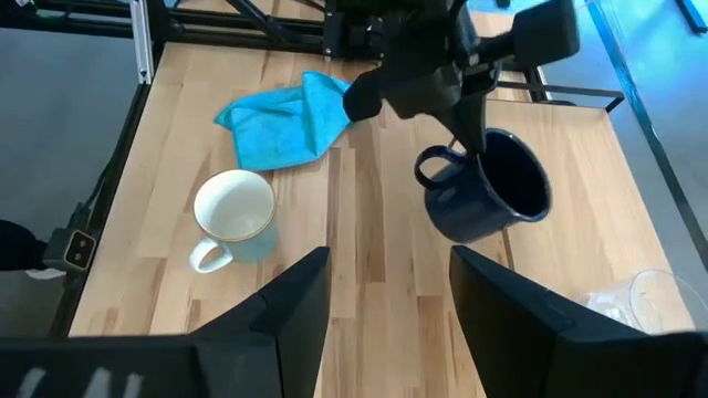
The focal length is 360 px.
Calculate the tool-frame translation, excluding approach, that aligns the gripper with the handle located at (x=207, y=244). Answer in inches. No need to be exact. left: 7 in / down: 6 in
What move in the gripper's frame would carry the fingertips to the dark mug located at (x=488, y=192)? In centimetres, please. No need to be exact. right: 11 cm / down: 5 cm / forward: 21 cm
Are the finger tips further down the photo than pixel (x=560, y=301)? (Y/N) N
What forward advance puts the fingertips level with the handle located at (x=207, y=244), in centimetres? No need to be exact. approximately 27 cm
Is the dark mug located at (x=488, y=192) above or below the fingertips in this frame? above
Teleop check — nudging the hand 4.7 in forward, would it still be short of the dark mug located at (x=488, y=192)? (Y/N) Y
